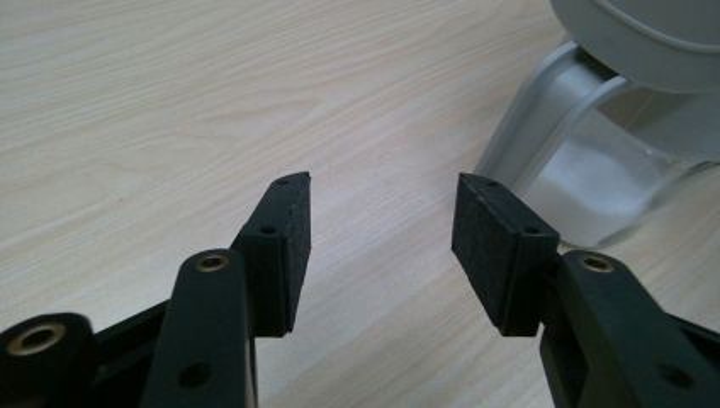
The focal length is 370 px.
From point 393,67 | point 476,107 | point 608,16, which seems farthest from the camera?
point 393,67

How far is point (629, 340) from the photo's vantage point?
2.12 inches

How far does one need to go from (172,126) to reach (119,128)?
0.029 metres

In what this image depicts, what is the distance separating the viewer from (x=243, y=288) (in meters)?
0.066

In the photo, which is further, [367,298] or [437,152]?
[437,152]

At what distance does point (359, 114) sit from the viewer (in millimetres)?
226

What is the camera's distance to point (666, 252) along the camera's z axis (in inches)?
7.14

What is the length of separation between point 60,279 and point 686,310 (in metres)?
0.275

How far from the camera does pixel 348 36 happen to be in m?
0.276

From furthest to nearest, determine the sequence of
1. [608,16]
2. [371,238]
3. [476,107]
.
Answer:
1. [476,107]
2. [371,238]
3. [608,16]

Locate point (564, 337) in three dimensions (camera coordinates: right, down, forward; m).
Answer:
(0.040, 0.026, 0.071)

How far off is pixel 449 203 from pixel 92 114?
208 millimetres

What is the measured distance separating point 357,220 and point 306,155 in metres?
0.050

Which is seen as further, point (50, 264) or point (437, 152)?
point (437, 152)

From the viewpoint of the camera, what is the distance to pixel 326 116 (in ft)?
0.731

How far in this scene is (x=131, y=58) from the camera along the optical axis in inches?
9.61

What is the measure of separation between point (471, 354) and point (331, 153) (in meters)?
0.122

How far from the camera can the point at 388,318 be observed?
0.154m

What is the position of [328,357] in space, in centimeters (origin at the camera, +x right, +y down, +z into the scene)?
(-1.2, 6.0, 14.4)

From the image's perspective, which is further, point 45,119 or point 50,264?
point 45,119

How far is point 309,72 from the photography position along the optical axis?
0.247 metres

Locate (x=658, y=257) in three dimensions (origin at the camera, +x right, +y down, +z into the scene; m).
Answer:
(0.146, 0.026, 0.179)

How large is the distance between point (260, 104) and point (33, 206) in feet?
0.409
